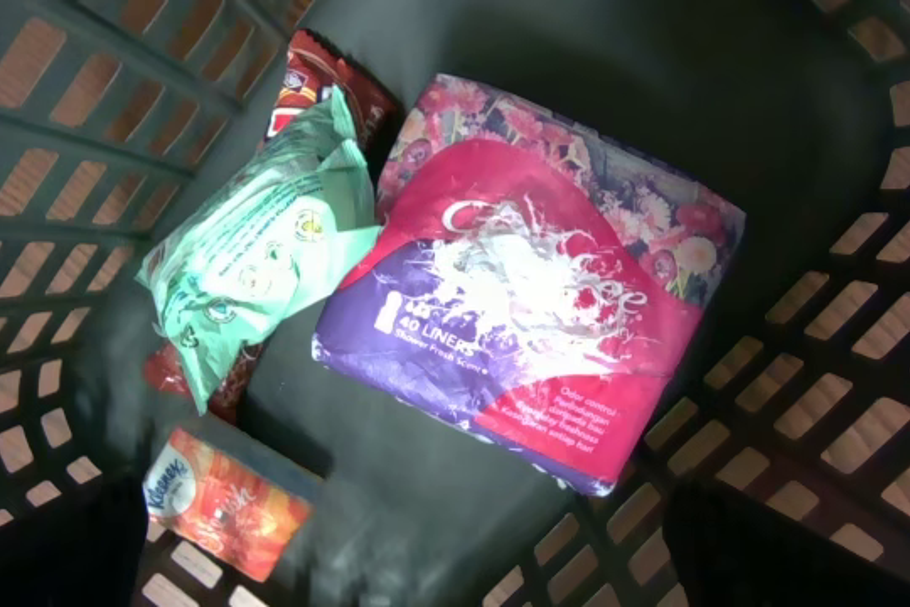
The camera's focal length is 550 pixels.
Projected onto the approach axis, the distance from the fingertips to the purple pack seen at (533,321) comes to 0.105 meters.
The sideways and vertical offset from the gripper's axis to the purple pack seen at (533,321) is 0.049 meters to the right and 0.021 meters down.
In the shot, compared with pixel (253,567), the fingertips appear higher.
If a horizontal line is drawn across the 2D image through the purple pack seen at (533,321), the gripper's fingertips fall below it.
